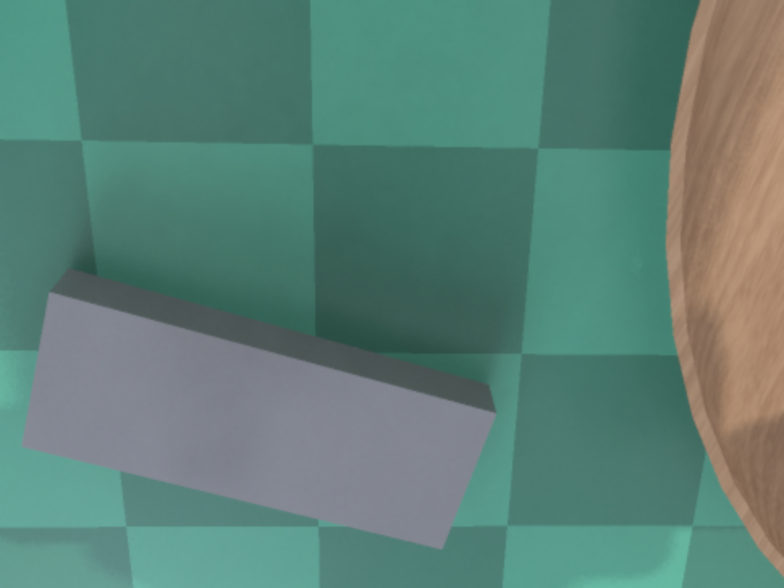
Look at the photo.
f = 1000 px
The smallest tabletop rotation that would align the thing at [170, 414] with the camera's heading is 68 degrees.
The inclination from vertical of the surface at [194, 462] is 90 degrees.
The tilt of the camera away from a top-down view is 20 degrees.
